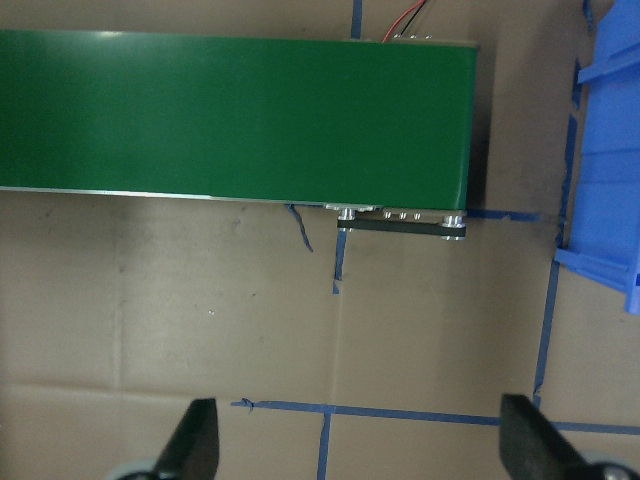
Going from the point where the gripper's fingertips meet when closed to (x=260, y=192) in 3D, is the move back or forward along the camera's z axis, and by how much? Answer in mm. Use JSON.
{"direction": "forward", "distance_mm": 278}

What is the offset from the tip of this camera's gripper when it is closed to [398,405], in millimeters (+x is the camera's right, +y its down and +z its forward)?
(77, 134, 377)

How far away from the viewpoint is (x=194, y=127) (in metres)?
0.43

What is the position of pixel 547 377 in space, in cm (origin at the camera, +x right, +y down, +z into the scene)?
(25.7, 15.7, 53.0)

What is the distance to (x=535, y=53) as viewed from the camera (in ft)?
1.59

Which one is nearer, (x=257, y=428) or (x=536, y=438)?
(x=536, y=438)

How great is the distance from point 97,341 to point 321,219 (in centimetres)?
29.4

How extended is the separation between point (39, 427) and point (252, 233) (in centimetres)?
34.8

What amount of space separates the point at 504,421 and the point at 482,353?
41.3cm

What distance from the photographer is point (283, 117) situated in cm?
43.1

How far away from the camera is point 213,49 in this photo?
0.42 meters

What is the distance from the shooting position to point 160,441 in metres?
0.55

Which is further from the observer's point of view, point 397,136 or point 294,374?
point 294,374

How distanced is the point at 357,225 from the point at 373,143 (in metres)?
0.08

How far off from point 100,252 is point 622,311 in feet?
1.93

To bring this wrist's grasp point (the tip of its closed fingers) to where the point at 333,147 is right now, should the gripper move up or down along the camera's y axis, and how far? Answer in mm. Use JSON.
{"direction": "up", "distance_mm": 144}

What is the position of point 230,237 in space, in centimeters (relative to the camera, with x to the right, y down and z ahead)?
(-10.2, -0.3, 51.7)

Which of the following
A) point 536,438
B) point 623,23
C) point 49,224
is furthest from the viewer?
point 49,224

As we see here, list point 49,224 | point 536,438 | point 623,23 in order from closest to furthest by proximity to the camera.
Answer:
point 536,438, point 623,23, point 49,224

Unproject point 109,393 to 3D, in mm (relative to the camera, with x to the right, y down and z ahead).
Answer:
(-248, 179, 543)

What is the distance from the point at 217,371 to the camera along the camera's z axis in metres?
0.54

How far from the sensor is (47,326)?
0.53 meters

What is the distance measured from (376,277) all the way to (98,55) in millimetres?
352

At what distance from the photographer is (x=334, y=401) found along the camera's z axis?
538mm

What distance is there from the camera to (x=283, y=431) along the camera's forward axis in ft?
1.79

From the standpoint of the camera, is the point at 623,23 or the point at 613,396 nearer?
the point at 623,23

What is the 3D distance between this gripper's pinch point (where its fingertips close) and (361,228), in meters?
0.31
